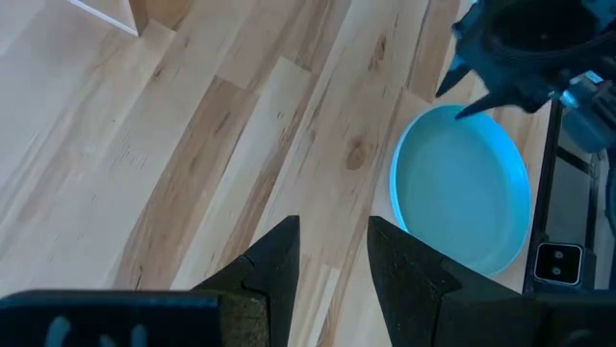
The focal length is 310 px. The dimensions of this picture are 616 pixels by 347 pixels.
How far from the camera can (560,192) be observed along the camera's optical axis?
411mm

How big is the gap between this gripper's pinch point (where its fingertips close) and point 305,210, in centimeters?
17.9

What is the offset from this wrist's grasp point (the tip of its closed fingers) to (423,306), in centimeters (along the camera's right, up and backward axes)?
(1.5, -1.0, 4.2)

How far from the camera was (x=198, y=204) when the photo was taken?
257 mm

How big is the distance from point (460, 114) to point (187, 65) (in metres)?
0.259

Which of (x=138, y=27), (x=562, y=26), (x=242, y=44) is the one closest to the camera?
(x=562, y=26)

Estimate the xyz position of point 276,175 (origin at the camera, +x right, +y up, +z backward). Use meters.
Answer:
(-0.030, 0.000, -0.283)

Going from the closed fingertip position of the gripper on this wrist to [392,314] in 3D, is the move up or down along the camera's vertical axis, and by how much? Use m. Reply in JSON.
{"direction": "down", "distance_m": 0.019}

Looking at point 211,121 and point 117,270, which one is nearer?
point 117,270

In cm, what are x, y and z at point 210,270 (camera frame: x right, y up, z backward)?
(-8.1, -7.6, -25.1)

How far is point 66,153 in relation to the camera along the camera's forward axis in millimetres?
231

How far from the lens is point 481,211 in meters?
0.358

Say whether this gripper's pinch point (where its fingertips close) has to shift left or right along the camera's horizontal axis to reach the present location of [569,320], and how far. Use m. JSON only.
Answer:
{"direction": "right", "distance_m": 0.021}

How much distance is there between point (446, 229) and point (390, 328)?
279 mm

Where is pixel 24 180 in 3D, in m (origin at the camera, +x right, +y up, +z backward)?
(-0.203, -0.003, -0.219)

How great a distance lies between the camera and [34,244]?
0.706ft

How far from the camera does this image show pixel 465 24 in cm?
24.0

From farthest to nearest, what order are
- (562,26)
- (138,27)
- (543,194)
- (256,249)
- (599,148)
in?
(543,194) > (138,27) > (599,148) > (562,26) > (256,249)

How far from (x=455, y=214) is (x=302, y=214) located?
17.8 centimetres

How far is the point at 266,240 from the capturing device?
0.083m

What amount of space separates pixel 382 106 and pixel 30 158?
308mm

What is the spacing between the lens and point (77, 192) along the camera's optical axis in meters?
0.229

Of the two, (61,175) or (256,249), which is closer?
(256,249)

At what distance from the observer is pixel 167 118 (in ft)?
0.851

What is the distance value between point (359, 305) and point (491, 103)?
21.4 cm

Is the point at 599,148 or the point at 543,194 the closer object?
the point at 599,148

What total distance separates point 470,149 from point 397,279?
33.6cm
